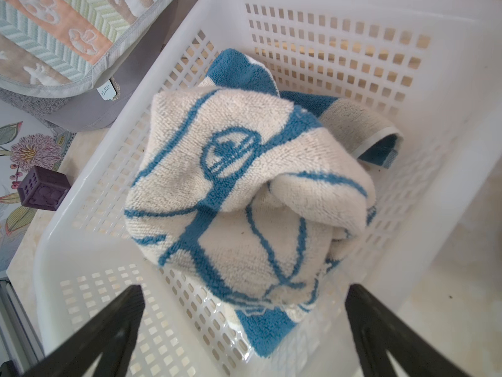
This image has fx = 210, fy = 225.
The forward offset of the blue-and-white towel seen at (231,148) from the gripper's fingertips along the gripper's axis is 46 mm.
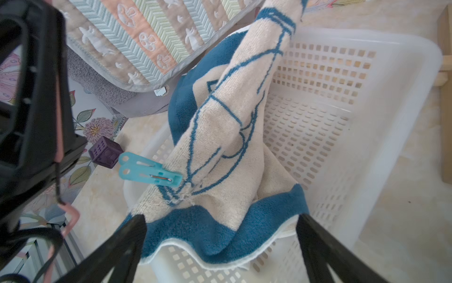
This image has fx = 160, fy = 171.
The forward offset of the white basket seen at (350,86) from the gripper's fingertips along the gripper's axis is 180 mm.
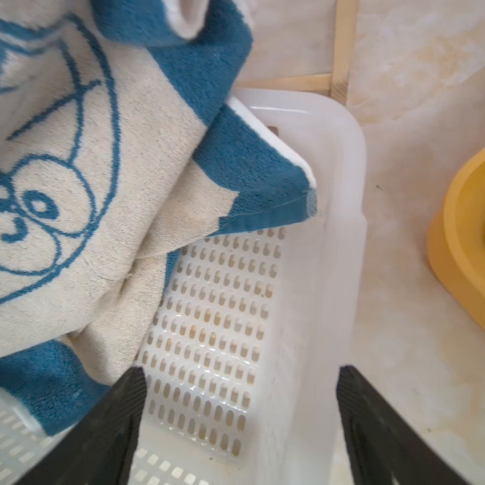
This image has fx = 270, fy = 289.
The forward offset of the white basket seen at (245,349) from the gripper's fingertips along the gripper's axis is 101 mm.
